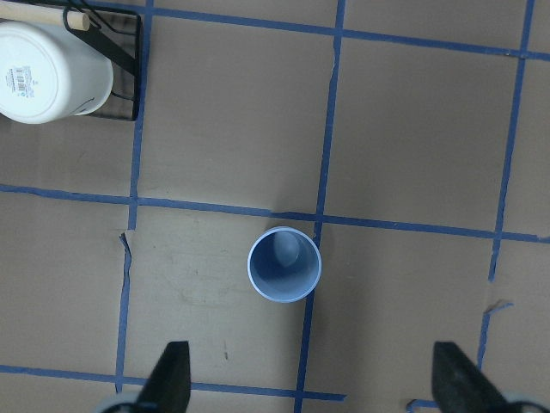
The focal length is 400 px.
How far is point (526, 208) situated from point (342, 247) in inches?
9.90

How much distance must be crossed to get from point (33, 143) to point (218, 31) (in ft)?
0.903

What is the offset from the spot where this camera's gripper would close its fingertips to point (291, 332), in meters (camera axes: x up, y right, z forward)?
(-0.111, 0.005, 0.371)

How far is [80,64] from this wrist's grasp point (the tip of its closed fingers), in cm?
34.0

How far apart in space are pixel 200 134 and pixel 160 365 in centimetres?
41.3

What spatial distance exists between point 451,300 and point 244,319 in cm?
27.9

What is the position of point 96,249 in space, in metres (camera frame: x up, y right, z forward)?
(-0.056, -0.236, 0.515)

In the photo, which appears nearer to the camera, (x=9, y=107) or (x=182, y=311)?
(x=9, y=107)

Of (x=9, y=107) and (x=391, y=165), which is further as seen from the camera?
(x=391, y=165)

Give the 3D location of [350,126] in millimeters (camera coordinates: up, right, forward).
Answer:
(103, 92, 515)

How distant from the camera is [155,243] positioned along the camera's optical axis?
1.698 ft

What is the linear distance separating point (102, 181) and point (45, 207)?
0.081 meters

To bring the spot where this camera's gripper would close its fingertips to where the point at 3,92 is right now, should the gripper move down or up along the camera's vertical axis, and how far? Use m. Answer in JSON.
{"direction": "up", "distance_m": 0.158}

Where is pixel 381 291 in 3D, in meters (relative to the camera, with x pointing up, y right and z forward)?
(-0.114, 0.138, 0.531)

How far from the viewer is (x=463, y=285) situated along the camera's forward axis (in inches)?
21.00

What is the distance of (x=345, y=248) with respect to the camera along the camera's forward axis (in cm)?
52.6

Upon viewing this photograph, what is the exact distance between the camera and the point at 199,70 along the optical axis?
50.5cm

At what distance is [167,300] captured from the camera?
52.3cm

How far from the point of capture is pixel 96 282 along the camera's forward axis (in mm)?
518

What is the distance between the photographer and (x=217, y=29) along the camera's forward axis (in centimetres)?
50.2

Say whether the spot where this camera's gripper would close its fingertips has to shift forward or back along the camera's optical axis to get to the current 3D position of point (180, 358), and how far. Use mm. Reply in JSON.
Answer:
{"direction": "back", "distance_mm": 27}

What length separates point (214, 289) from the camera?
0.524m

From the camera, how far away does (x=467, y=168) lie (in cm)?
52.3

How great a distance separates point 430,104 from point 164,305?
437 mm

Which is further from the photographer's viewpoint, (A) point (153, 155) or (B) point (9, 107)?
(A) point (153, 155)
